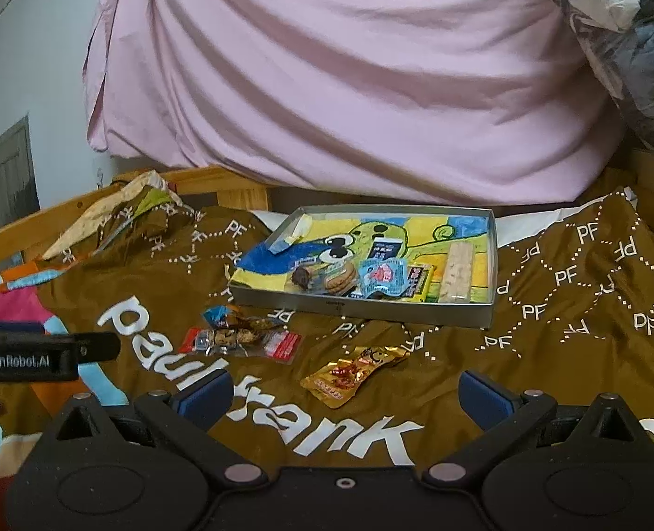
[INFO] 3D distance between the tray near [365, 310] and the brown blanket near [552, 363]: 21.6 centimeters
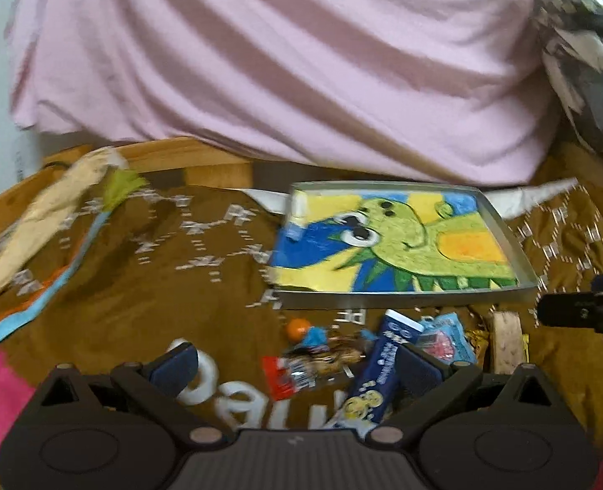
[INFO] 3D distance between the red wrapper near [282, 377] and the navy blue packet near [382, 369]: 9.6 centimeters
